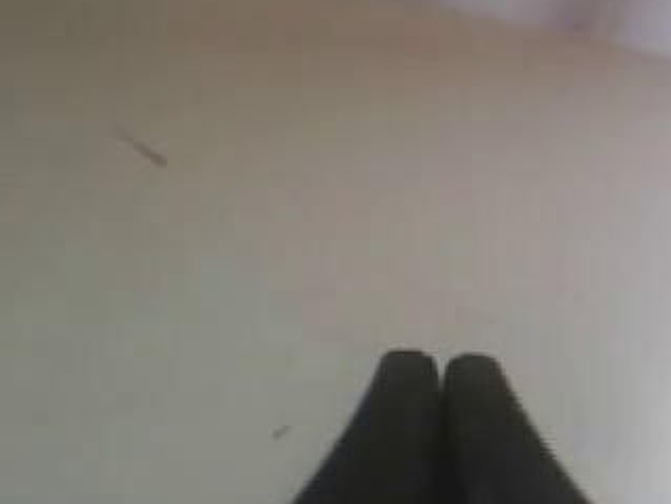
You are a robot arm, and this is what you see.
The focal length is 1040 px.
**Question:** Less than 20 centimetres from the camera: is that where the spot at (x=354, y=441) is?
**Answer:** yep

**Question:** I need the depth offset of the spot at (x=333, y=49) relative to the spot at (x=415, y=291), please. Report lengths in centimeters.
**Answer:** 19.1 centimetres

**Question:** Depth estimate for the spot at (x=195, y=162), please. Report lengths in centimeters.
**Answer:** 49.3 centimetres

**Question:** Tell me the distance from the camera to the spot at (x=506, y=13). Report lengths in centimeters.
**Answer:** 78.9 centimetres

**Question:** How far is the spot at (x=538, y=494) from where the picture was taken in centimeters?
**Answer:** 8.7 centimetres

